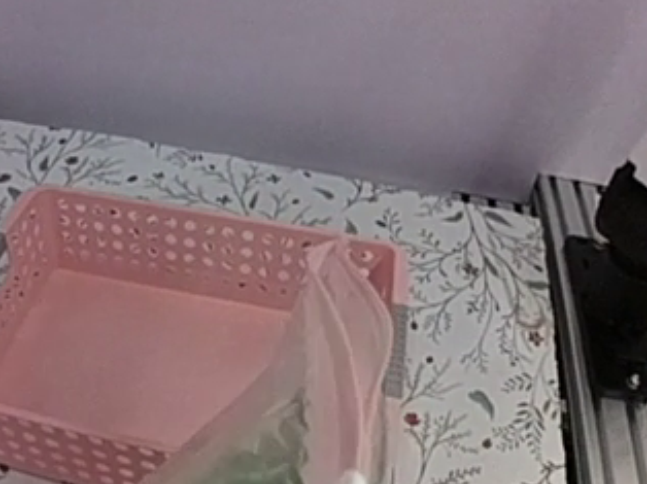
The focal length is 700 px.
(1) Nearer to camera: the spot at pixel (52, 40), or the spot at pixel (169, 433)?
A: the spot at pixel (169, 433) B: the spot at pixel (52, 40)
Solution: A: the spot at pixel (169, 433)
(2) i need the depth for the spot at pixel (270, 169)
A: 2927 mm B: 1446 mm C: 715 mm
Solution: C: 715 mm
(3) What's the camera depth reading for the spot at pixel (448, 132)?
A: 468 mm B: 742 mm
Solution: B: 742 mm
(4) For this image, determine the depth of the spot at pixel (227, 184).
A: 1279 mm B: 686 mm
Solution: B: 686 mm
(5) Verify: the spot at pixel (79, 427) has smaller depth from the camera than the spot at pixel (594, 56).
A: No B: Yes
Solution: B: Yes
